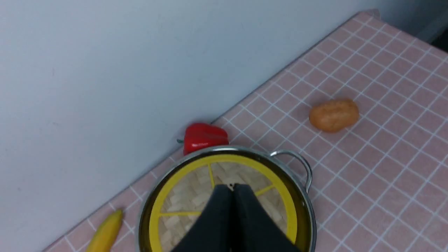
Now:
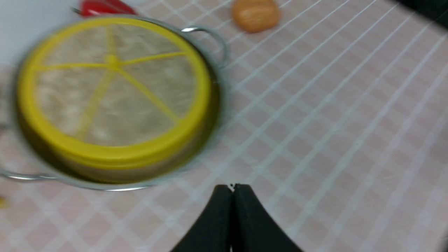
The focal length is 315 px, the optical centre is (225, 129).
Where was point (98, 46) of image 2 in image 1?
[205, 189]
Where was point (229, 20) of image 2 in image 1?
[307, 119]
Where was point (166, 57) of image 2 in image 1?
[260, 197]
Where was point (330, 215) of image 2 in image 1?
out of view
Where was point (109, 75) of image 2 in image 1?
hidden
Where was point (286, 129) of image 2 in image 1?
[373, 241]
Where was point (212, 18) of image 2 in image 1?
[292, 119]
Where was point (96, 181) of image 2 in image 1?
out of view
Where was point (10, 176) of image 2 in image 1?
out of view
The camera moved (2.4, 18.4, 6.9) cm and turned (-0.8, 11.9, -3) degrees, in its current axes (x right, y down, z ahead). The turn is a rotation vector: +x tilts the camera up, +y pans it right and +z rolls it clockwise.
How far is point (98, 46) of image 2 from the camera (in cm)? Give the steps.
Match in image 1: (205, 189)
Lens distortion: small
With the camera's turn undone = (205, 189) rotated by (0.8, -11.9, 3) degrees = (134, 184)
Parallax in y = 184 − 46 = 138 px
Pixels from centre = 184 − 129 = 55 px
Depth = (focal length × move down − pixels from centre × move ahead) / parallax = (315 × 18.4 − 55 × 6.9) / 138 = (5796 − 379.5) / 138 = 5416.5 / 138 = 39.2 cm
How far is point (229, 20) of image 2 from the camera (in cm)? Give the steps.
Match in image 1: (307, 119)
Lens distortion: small
With the camera's turn undone = (307, 119) rotated by (0.8, -11.9, 3) degrees = (240, 117)
Parallax in y = 117 − 20 = 97 px
Pixels from centre = 117 − 129 = -12 px
Depth = (focal length × move down − pixels from centre × move ahead) / parallax = (315 × 18.4 − (-12) × 6.9) / 97 = (5796 − (-82.8)) / 97 = 5878.8 / 97 = 60.6 cm
